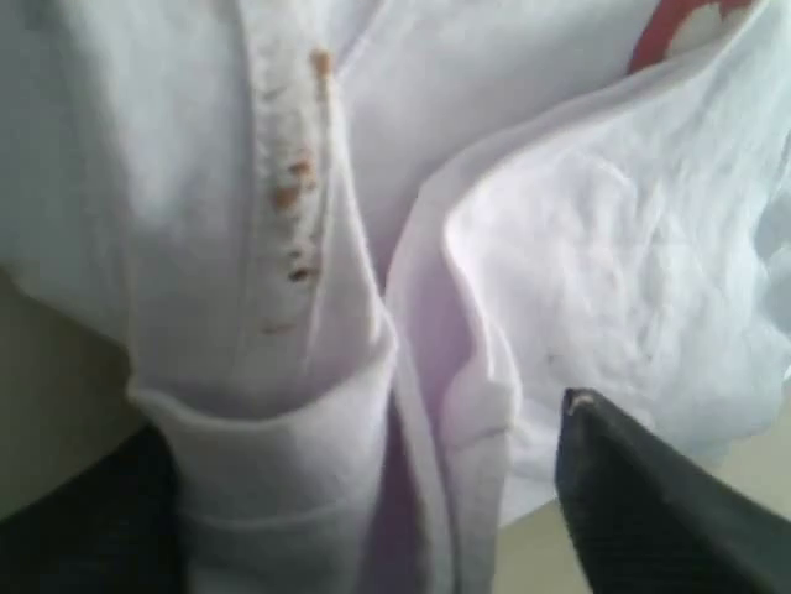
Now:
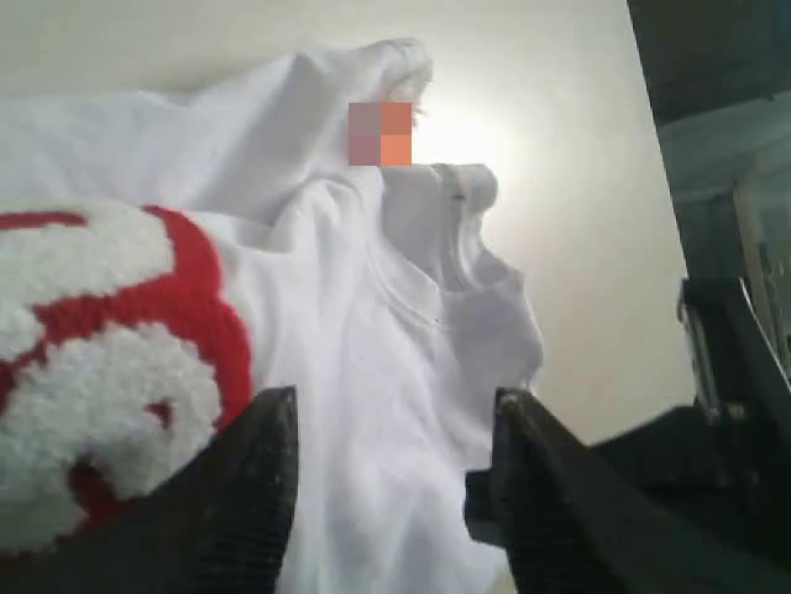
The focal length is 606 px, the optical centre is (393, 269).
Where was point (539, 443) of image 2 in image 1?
on the gripper
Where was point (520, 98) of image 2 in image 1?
out of view
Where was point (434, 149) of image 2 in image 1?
out of view
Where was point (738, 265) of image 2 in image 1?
out of view
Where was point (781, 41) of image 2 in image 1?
out of view
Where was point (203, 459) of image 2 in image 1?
on the gripper
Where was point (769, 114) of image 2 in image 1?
out of view
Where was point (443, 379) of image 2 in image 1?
out of view
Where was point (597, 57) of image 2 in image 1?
out of view
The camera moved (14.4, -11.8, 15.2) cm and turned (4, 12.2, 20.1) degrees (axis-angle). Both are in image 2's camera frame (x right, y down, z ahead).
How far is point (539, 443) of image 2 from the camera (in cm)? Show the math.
Same point in image 1: it moves with the camera, so can't triangulate
Estimated depth ≈ 9.2 cm
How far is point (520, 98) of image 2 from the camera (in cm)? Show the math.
Same point in image 1: out of view, so can't triangulate
Estimated depth ≈ 42.3 cm
